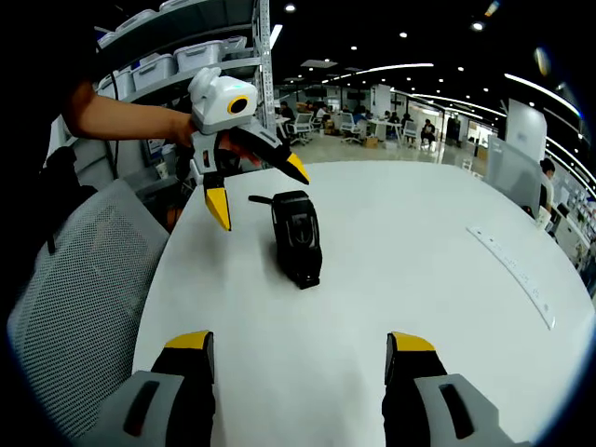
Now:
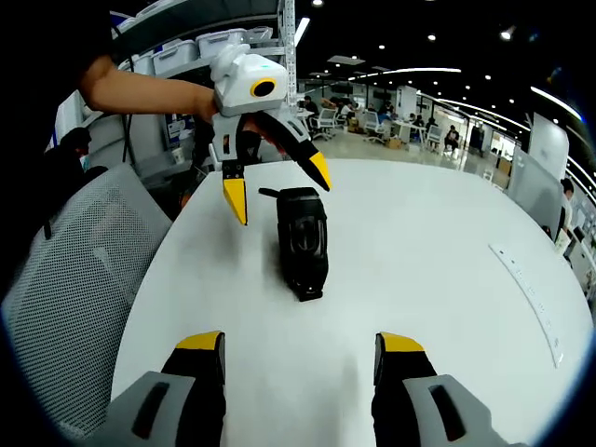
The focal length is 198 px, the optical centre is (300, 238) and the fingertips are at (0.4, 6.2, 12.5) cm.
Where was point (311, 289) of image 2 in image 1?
[309, 277]
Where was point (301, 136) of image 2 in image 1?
[274, 143]
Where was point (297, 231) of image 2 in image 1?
[294, 226]
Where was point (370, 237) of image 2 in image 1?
[356, 231]
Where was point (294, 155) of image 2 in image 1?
[272, 161]
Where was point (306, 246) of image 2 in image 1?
[303, 239]
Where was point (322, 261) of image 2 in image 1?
[317, 251]
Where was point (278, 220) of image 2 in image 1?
[275, 221]
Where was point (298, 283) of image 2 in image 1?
[297, 273]
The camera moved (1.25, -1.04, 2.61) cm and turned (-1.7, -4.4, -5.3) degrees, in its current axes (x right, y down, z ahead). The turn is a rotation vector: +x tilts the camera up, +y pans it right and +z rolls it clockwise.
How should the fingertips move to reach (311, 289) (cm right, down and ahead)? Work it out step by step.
Same point in image 1: (309, 277)
Lens distortion: small
Corrected for the turn = (309, 277) rotated by (1.7, 4.4, 5.3) degrees = (321, 273)
Parallax in y = 273 - 289 = -16 px
Pixels from centre = 273 - 238 = 35 px
Depth = (focal length * move down - pixels from centre * move ahead) / parallax = (198 * (-1.04) - 35 * 2.61) / (-16) = (-205.92 - 91.35) / (-16) = -297.27 / (-16) = 18.6 cm
Right of the camera: about 1.0 cm
Down from the camera: about 5.0 cm
Offset = (right, down, depth) - fingertips = (1.0, 5.0, 18.6) - (0.4, 6.2, 12.5) = (0.6, -1.2, 6.1) cm
Between the fingers? no
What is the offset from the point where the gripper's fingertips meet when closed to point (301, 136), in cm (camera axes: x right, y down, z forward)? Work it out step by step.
Same point in image 1: (274, 143)
Lens distortion: small
Corrected for the turn = (274, 143) rotated by (1.7, 4.4, 5.3) degrees = (298, 135)
Parallax in x = 298 - 301 = -3 px, too small to triangulate
Depth by eye: about 20.7 cm
Right of the camera: about 0.1 cm
Down from the camera: about -11.8 cm
Offset = (right, down, depth) - fingertips = (0.1, -11.8, 20.7) - (0.4, 6.2, 12.5) = (-0.3, -18.0, 8.2) cm
Between the fingers? no
